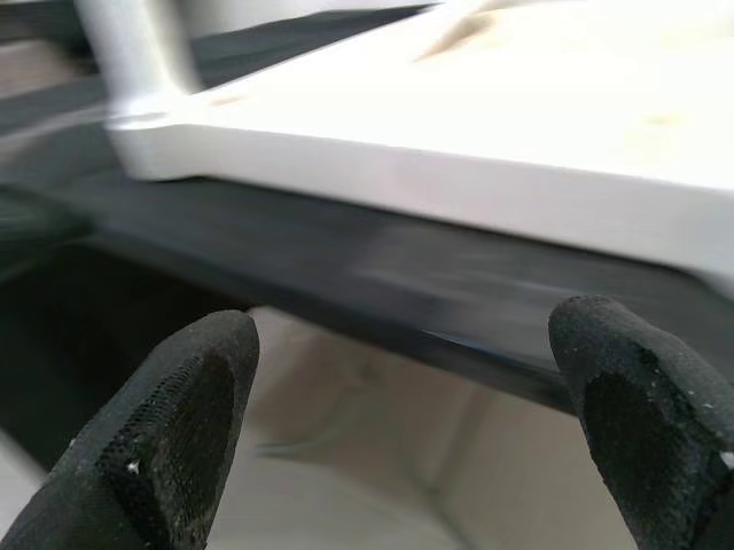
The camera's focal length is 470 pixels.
Comparing the point at column 205, row 99 and the point at column 348, row 468, the smaller distance from the camera belongs to the point at column 205, row 99.
The 3D distance between the point at column 469, row 440 and the point at column 646, row 260 comes to 0.783 m.
The picture puts the point at column 685, row 295 at a depth of 0.169 m.
Comparing how far the point at column 469, row 440 and the point at column 646, row 260 are from the camera, the farther is the point at column 469, row 440.
The depth of the point at column 179, row 147 is 0.306 m.
The point at column 181, row 468 and the point at column 348, row 468 are 0.890 m apart.
Taking depth into account, the point at column 179, row 147 and the point at column 685, row 295 are 0.291 m apart.
